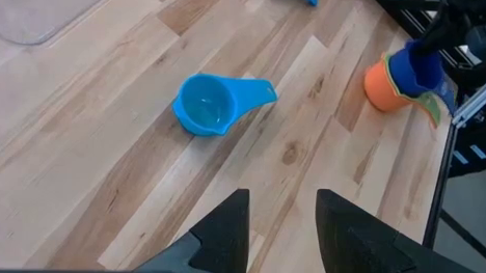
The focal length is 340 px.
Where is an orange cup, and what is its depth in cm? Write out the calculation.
Position in the image: (384, 98)
Edge pixels: (371, 68), (394, 109)
Size in pixels = sqrt((394 - 371)**2 + (109 - 68)**2) = 47 px
Real size ~ 7.3 cm
Depth = focal length * real size / size in pixels = 340 * 7.3 / 47 = 52.8 cm
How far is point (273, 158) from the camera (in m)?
0.419
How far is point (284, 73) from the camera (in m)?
0.473
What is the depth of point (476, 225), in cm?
200.2
